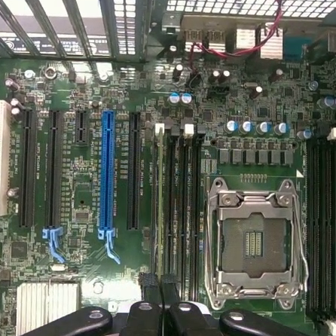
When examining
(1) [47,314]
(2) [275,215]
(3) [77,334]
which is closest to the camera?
(3) [77,334]

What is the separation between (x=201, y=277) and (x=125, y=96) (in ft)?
0.51

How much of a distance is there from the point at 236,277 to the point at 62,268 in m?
0.13

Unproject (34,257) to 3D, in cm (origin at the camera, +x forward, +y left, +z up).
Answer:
(21.9, 10.3, -6.9)

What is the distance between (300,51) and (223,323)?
9.16 inches

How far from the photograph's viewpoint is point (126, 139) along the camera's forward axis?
9.17 inches

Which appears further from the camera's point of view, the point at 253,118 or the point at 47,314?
the point at 253,118

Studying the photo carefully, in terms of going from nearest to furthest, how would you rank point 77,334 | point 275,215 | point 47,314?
1. point 77,334
2. point 47,314
3. point 275,215

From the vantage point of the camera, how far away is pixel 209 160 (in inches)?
9.43

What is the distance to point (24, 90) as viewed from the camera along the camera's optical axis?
22.6 centimetres

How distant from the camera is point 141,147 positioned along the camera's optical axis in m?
0.23

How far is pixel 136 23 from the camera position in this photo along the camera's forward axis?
0.593 feet

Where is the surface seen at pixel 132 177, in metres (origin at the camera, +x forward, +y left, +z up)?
(0.229, 0.028, -0.008)

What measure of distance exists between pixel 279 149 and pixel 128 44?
0.14 meters

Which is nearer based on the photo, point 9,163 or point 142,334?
point 142,334

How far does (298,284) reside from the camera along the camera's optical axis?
23.9 centimetres

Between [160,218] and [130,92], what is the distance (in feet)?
0.33

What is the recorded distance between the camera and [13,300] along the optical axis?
0.21 m

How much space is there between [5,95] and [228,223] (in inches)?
7.95

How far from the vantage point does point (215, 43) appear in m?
0.23

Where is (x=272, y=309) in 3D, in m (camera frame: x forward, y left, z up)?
(0.239, -0.082, -0.112)

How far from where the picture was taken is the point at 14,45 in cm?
20.9

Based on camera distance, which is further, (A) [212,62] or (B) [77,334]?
(A) [212,62]
